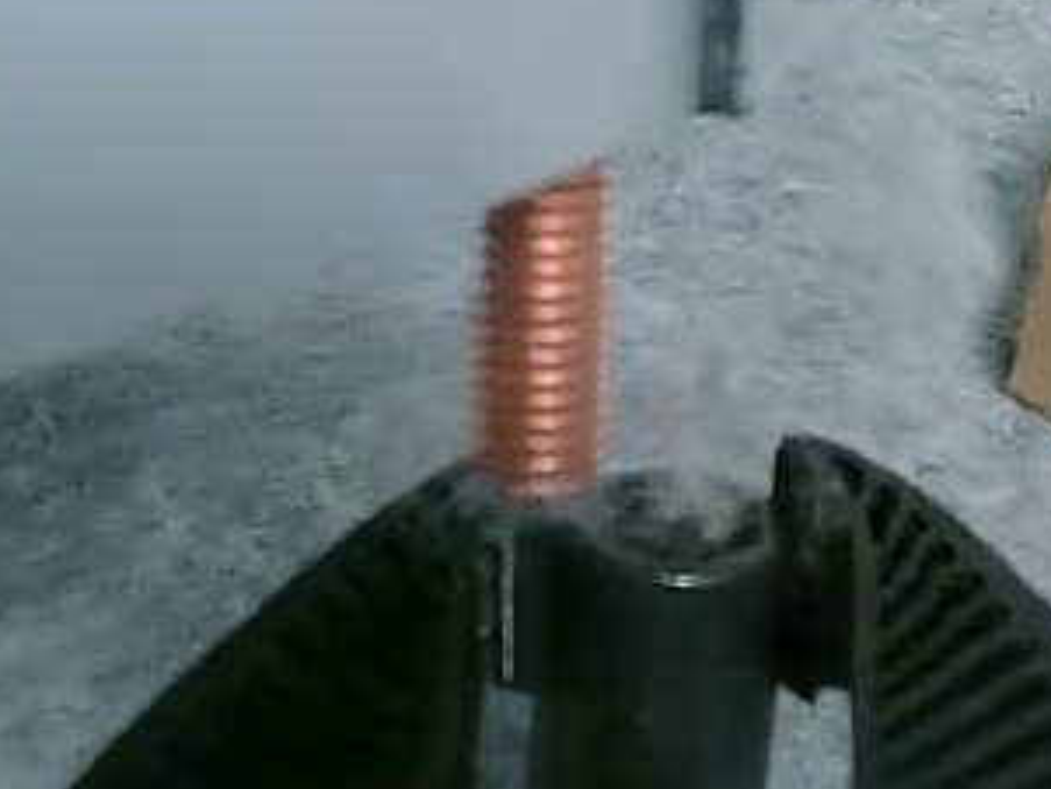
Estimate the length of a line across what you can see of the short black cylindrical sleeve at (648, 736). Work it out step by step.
Real span: about 1.7 cm
Edge pixels: (532, 736), (769, 736)
Span in the image = 769 - 532 = 237 px
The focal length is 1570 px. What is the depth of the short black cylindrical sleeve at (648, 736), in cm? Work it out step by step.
Distance from the camera = focal length * real span / span in the image = 1570 * 1.7 / 237 = 11.3 cm
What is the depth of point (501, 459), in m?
0.107
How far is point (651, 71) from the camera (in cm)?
9.4
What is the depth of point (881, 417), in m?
0.268
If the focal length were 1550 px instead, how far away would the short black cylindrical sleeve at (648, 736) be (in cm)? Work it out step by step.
Distance from the camera = focal length * real span / span in the image = 1550 * 1.7 / 237 = 11.1 cm
